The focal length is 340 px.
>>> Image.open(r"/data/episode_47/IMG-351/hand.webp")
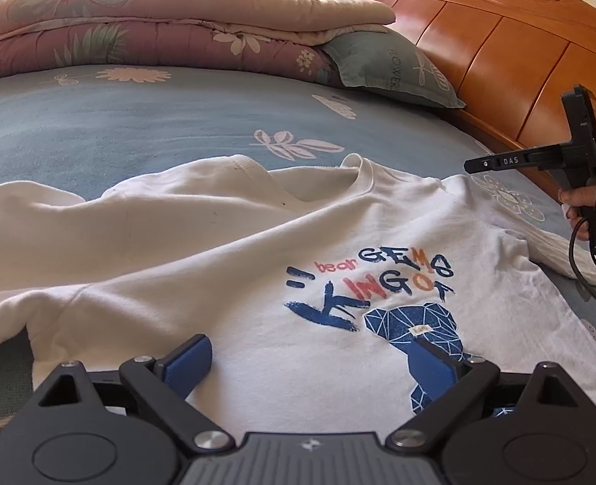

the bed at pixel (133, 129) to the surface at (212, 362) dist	29.1 centimeters.
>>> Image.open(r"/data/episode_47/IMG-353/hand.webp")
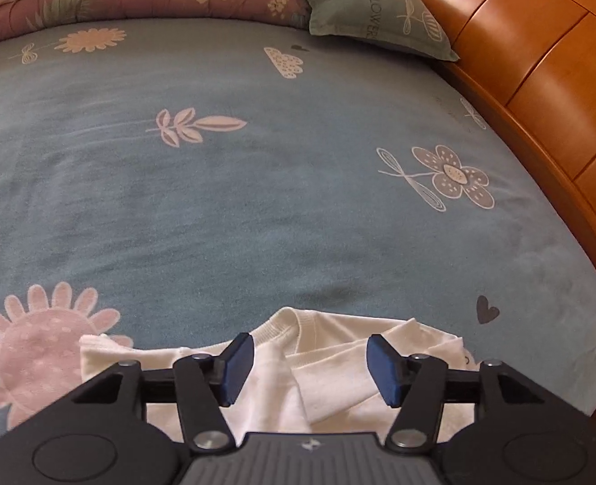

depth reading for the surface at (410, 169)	46.4 centimeters.
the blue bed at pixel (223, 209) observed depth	32.2 centimeters.
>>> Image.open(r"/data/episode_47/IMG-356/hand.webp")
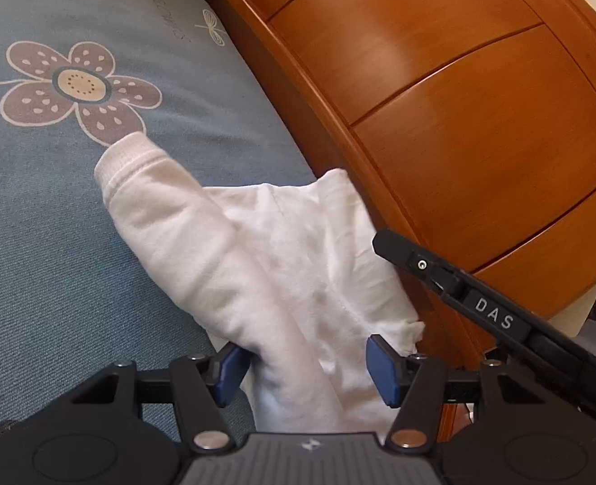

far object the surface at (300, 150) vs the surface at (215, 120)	The surface at (300, 150).
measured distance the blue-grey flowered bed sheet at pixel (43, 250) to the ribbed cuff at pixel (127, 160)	7.0 centimeters.
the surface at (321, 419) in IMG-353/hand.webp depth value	21.1 centimeters.
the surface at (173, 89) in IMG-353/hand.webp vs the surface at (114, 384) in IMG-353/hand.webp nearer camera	The surface at (114, 384) in IMG-353/hand.webp.
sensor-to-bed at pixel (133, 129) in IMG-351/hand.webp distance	32.1 centimeters.
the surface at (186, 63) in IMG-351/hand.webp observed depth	66.1 centimeters.
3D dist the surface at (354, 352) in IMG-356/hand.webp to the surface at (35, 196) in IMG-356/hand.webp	20.9 centimeters.
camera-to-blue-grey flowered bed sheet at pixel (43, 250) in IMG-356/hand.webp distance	14.1 centimeters.
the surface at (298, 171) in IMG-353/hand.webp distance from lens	38.5 centimeters.
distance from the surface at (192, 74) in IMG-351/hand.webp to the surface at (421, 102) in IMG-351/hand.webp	63.7 centimeters.
